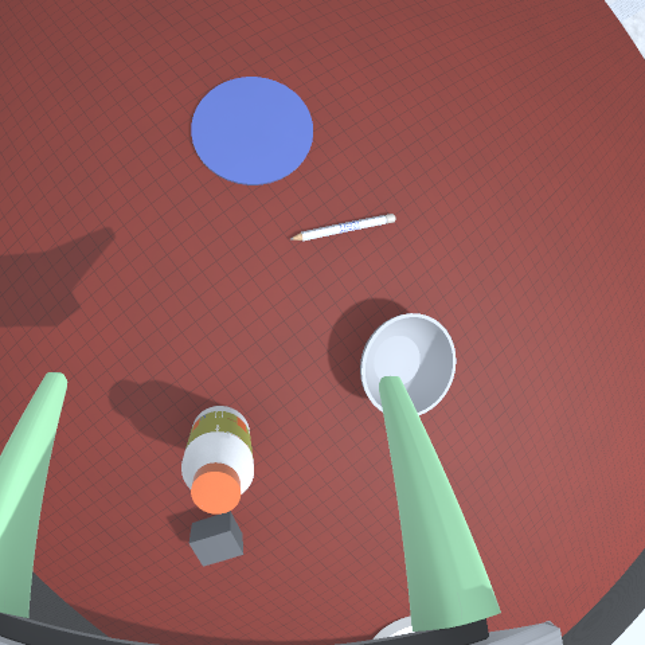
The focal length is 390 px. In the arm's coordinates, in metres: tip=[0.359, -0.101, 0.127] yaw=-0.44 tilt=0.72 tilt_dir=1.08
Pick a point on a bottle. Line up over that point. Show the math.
Bottle: pixel (218, 460)
Spot straight below the gripper: (227, 327)
Error right in the picture ≈ -0.004 m
Error up in the picture ≈ -0.075 m
Picture right, in the arm's axes = (cos(yaw), sin(yaw)) = (cos(-0.44), sin(-0.44)) = (0.905, -0.426)
Picture up, in the arm's axes = (-sin(yaw), cos(yaw)) = (0.426, 0.905)
Move = error right × picture right + error up × picture up = -0.004 × (0.905, -0.426) + (-0.075) × (0.426, 0.905) = (-0.036, -0.066) m
Goal = tip + move = (0.359, -0.101) + (-0.036, -0.066) = (0.323, -0.167) m
Length of the move = √((-0.036)² + (-0.066)²) = 0.075 m
Lined up already (within 0.02 m)? 0.075 ≥ 0.02, so no
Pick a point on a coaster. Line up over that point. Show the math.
Coaster: pixel (251, 131)
Spot straight below the gripper: (227, 327)
Error right in the picture ≈ 0.017 m
Error up in the picture ≈ 0.165 m
Picture right, in the arm's axes = (cos(yaw), sin(yaw)) = (cos(-0.44), sin(-0.44)) = (0.905, -0.426)
Picture up, in the arm's axes = (-sin(yaw), cos(yaw)) = (0.426, 0.905)
Move = error right × picture right + error up × picture up = 0.017 × (0.905, -0.426) + 0.165 × (0.426, 0.905) = (0.086, 0.142) m
Goal = tip + move = (0.359, -0.101) + (0.086, 0.142) = (0.445, 0.041) m
Length of the move = √(0.086² + 0.142²) = 0.166 m
Lined up already (within 0.02 m)? 0.166 ≥ 0.02, so no
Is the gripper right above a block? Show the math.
Block: pixel (217, 539)
Spot straight below the gripper: (227, 327)
Error right in the picture ≈ -0.011 m
Error up in the picture ≈ -0.178 m
Picture right, in the arm's axes = (cos(yaw), sin(yaw)) = (cos(-0.44), sin(-0.44)) = (0.905, -0.426)
Picture up, in the arm's axes = (-sin(yaw), cos(yaw)) = (0.426, 0.905)
Move = error right × picture right + error up × picture up = -0.011 × (0.905, -0.426) + (-0.178) × (0.426, 0.905) = (-0.086, -0.156) m
Goal = tip + move = (0.359, -0.101) + (-0.086, -0.156) = (0.273, -0.257) m
Length of the move = √((-0.086)² + (-0.156)²) = 0.178 m
Lined up (within 0.02 m)? 0.178 ≥ 0.02, so no
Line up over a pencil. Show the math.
Pencil: pixel (344, 227)
Spot straight below the gripper: (227, 327)
Error right in the picture ≈ 0.095 m
Error up in the picture ≈ 0.083 m
Picture right, in the arm's axes = (cos(yaw), sin(yaw)) = (cos(-0.44), sin(-0.44)) = (0.905, -0.426)
Picture up, in the arm's axes = (-sin(yaw), cos(yaw)) = (0.426, 0.905)
Move = error right × picture right + error up × picture up = 0.095 × (0.905, -0.426) + 0.083 × (0.426, 0.905) = (0.121, 0.035) m
Goal = tip + move = (0.359, -0.101) + (0.121, 0.035) = (0.480, -0.066) m
Length of the move = √(0.121² + 0.035²) = 0.126 m
Lined up already (within 0.02 m)? 0.126 ≥ 0.02, so no
